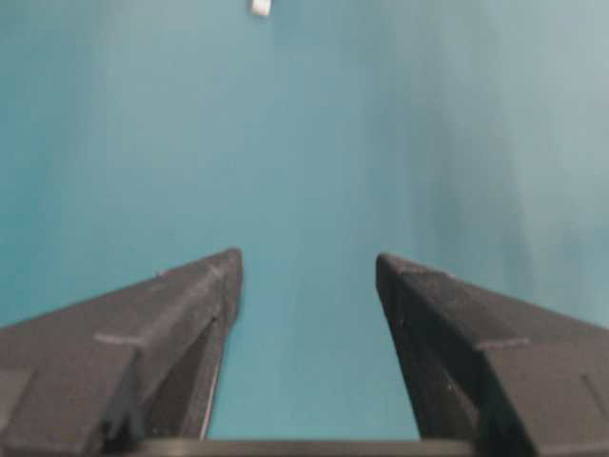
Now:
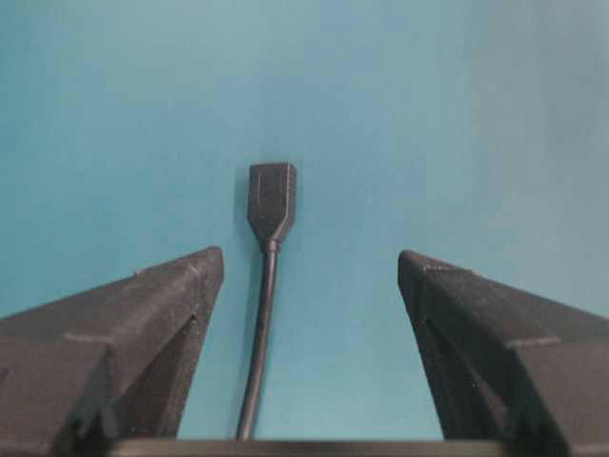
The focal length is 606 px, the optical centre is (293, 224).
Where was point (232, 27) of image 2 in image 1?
[202, 170]
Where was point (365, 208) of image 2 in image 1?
[290, 299]
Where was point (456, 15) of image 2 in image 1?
[356, 171]
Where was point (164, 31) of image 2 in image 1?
[153, 171]
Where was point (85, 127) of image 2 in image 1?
[90, 234]
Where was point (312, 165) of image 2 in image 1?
[254, 267]
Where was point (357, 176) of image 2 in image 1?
[285, 276]
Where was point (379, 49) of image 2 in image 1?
[303, 191]
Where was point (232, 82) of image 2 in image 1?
[200, 208]
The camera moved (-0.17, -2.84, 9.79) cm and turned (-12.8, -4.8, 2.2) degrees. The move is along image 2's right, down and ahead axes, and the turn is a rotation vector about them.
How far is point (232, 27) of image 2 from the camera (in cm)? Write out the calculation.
In image 1: (202, 170)
Lens distortion: small
With the camera's turn undone = (202, 170) rotated by (12.8, 4.8, -2.2) degrees = (246, 32)
Shift in x = 246 - 232 = 14 px
Pixels from centre = 246 - 293 = -47 px
Depth = (focal length × move right - pixels from centre × move ahead) / shift = (606 × (-0.17) - (-47) × 9.79) / 14 = (-103.02 - (-460.13)) / 14 = 357.11 / 14 = 25.5 cm
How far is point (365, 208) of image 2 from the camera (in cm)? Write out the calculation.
In image 1: (290, 299)
Lens distortion: small
With the camera's turn undone = (290, 299) rotated by (12.8, 4.8, -2.2) degrees = (341, 162)
Shift in y = 162 - 208 = -46 px
Pixels from centre = 162 - 224 = -62 px
Depth = (focal length × move down - pixels from centre × move ahead) / shift = (606 × (-2.84) - (-62) × 9.79) / (-46) = (-1721.04 - (-606.98)) / (-46) = -1114.06 / (-46) = 24.2 cm
